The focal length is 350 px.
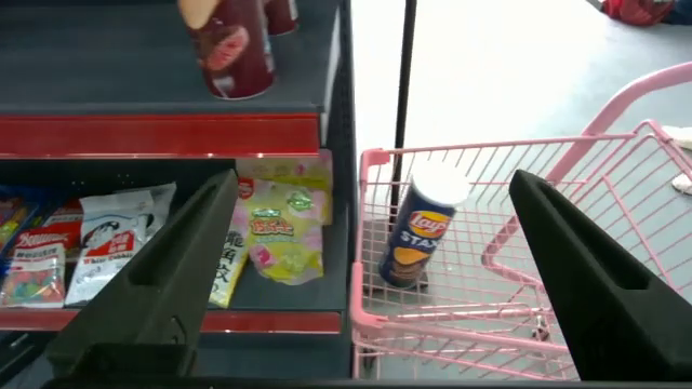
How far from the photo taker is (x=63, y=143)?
333mm

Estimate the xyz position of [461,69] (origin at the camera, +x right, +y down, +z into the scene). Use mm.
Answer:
(753, -794, 2246)

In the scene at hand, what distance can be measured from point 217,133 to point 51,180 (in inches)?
29.22

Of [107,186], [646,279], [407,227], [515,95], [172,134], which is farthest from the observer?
[515,95]

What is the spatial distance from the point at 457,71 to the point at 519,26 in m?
0.85

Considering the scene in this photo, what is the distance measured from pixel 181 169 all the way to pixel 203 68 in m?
0.53

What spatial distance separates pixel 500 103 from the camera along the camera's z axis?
202.3cm

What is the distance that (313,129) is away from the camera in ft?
1.06

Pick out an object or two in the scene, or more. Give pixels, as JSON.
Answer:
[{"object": "pink cart", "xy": [476, 152]}]

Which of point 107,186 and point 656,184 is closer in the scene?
point 107,186

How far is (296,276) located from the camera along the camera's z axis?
0.65 m

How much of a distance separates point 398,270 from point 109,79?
1.396 feet

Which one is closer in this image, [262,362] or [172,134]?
[172,134]

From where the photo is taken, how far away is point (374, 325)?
390mm

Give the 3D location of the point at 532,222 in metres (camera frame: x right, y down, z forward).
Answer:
(0.058, 0.009, 0.107)

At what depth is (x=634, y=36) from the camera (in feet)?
8.31

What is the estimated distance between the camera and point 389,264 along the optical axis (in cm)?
52.1

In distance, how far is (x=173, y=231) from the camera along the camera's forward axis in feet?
0.30
